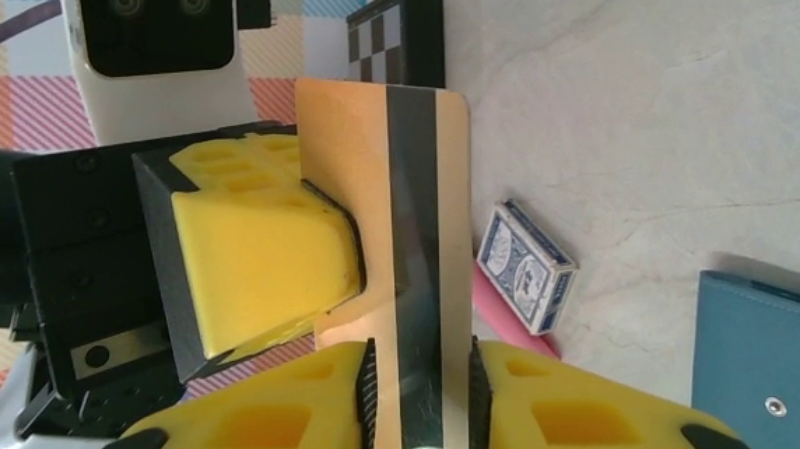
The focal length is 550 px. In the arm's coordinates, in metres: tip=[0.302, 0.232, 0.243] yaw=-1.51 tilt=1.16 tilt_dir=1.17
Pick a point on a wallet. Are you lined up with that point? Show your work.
Wallet: pixel (778, 358)
Going straight down, the gripper lands at: (419, 368)
Offset right in the picture ~ -0.072 m (measured in the arm's xy plane; from this camera angle, the point appears right of the landing spot)
Offset up in the picture ~ -0.065 m
Picture right, in the arm's axes = (cos(yaw), sin(yaw)) = (cos(-1.51), sin(-1.51)) = (0.061, -0.998)
Picture up, in the arm's axes = (-sin(yaw), cos(yaw)) = (0.998, 0.061)
Move = offset right * picture right + offset up * picture up = -0.072 * (0.061, -0.998) + (-0.065) * (0.998, 0.061) = (-0.069, 0.068) m
New position = tip + move = (0.302, 0.232) + (-0.069, 0.068) = (0.233, 0.300) m
Distance to move = sqrt((-0.069)**2 + 0.068**2) = 0.097 m
Lined up (within 0.02 m)? 0.097 >= 0.02, so no
